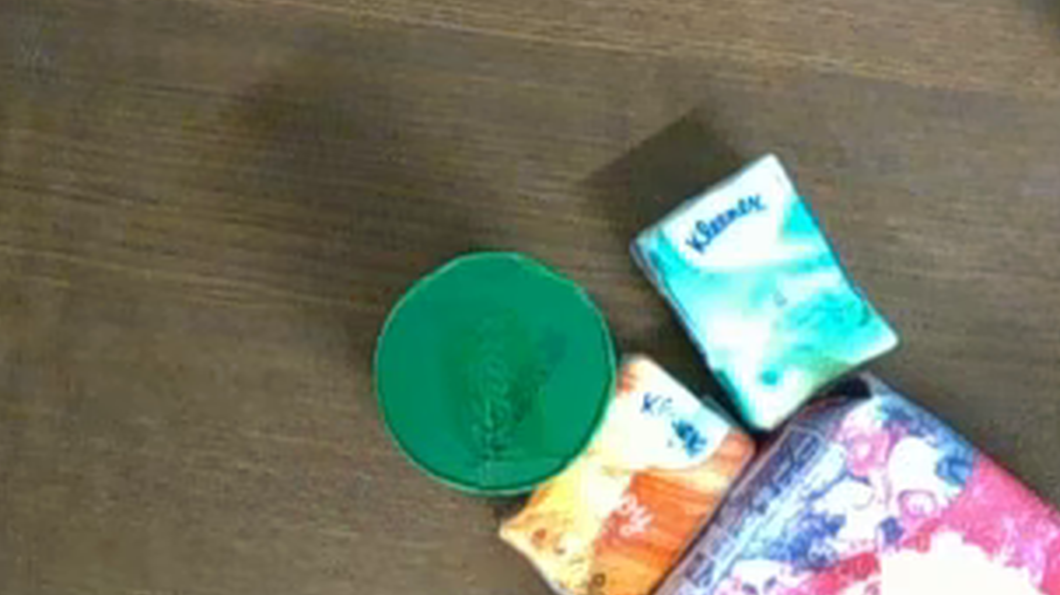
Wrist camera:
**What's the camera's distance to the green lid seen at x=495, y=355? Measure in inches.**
12.2in from the camera.

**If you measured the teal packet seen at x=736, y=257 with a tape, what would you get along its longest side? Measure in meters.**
My estimate is 0.072m.

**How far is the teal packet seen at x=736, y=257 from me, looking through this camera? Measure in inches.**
Around 14.2in.

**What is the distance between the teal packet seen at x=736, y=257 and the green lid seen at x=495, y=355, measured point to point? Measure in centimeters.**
approx 10.1cm

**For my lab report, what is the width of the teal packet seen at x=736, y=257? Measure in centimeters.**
roughly 4.9cm

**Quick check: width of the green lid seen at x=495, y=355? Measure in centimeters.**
6.3cm, roughly.

